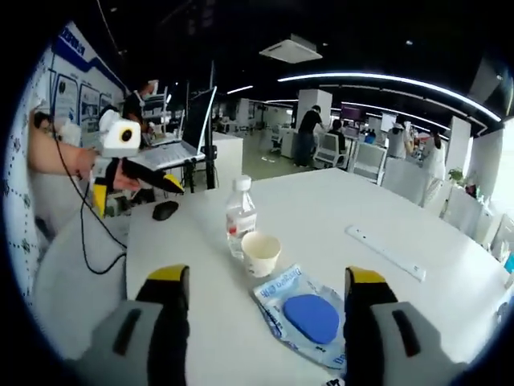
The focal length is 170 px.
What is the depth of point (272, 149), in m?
4.739
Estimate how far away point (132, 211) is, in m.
0.459
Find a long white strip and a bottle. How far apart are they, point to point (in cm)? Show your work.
Long white strip: pixel (354, 231), depth ≈ 45.5 cm
Bottle: pixel (242, 213), depth ≈ 29.7 cm
Difference across the image ≈ 32.3 cm
Depth difference = 45.5 - 29.7 = 15.8 cm
Distance = √(difference across the image² + depth difference²) = √(32.3² + 15.8²) = 36.0 cm
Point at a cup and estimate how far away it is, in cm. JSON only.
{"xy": [261, 248], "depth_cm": 28.4}
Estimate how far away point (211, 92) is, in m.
0.476
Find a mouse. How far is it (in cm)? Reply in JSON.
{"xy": [166, 208], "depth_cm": 46.5}
